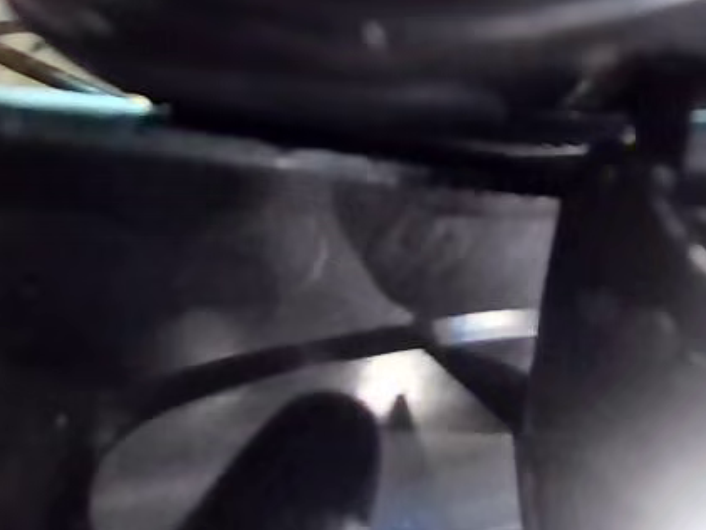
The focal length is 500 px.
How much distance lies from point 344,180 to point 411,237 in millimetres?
16

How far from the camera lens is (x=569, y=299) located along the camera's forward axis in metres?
0.060

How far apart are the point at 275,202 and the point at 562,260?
45 mm

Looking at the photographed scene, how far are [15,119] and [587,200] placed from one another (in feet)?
0.240

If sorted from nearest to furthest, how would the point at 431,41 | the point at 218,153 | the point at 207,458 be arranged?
the point at 431,41 < the point at 218,153 < the point at 207,458

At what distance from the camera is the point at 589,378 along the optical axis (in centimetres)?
5.8

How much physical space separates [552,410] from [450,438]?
0.046 meters

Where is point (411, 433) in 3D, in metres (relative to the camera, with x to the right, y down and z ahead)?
(0.012, 0.036, 0.106)

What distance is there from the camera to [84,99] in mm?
75

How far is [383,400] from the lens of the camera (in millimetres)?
102

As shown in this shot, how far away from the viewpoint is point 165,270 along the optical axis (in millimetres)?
85

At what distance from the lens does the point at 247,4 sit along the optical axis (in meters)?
0.050

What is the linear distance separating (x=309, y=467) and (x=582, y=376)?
0.048 m

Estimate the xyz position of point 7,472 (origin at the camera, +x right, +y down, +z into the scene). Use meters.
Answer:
(-0.054, 0.033, 0.091)

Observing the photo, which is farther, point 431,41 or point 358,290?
point 358,290

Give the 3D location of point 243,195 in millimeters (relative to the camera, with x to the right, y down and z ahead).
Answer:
(-16, -11, 81)

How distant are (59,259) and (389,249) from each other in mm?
49

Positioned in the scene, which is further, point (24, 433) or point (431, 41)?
point (24, 433)

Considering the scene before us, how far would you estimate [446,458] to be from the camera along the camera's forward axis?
0.109 m

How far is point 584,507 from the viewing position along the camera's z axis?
6.3cm

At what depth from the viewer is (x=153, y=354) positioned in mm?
91

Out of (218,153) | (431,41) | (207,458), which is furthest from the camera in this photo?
(207,458)
